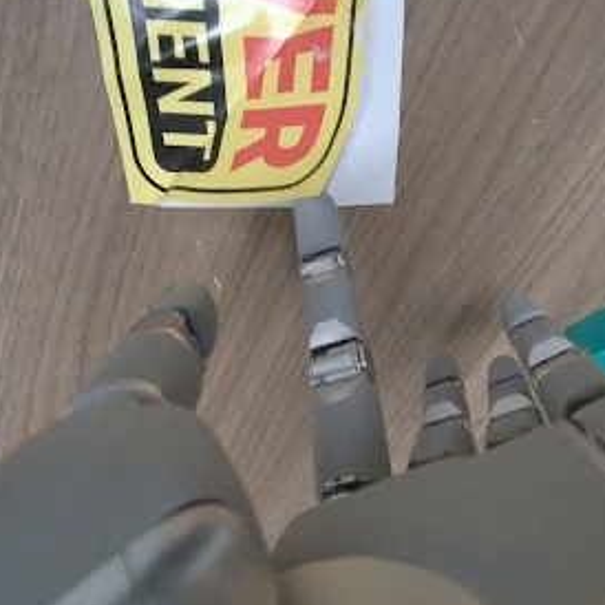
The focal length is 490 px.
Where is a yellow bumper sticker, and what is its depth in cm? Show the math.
Location: (228, 9)
Edge pixels: (104, 69), (358, 69)
Span in the image = 358 − 104 = 254 px
True span ≈ 9.3 cm
Depth = focal length × true span / span in the image = 490 × 9.3 / 254 = 17.9 cm
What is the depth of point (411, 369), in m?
0.261
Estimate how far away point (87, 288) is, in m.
0.225
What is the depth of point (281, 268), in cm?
22.6
